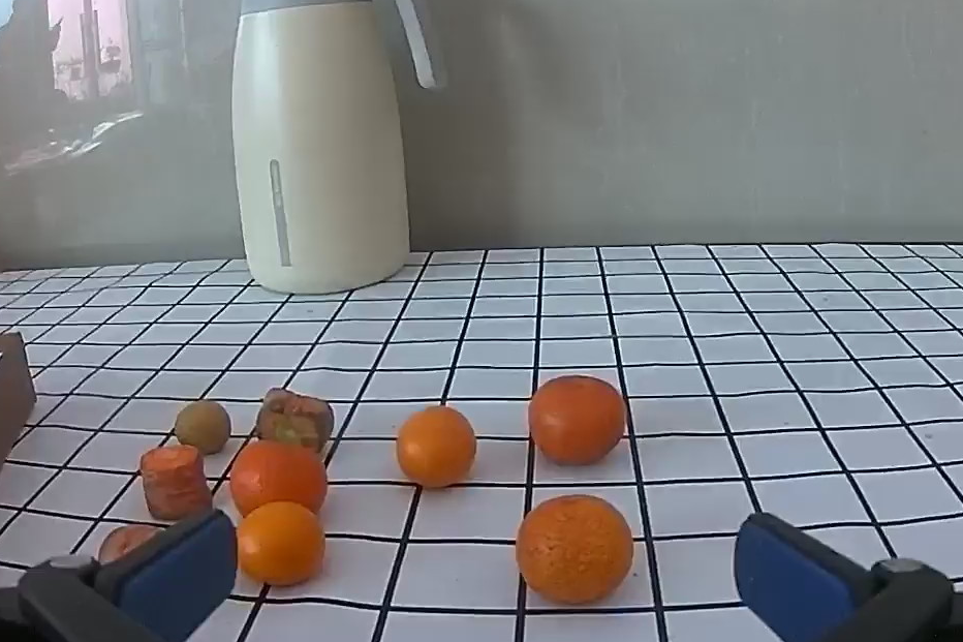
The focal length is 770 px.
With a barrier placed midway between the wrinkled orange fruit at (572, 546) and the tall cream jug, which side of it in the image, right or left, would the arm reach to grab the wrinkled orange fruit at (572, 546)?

Right

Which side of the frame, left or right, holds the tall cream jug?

Left

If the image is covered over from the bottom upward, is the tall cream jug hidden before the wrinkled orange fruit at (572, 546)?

No

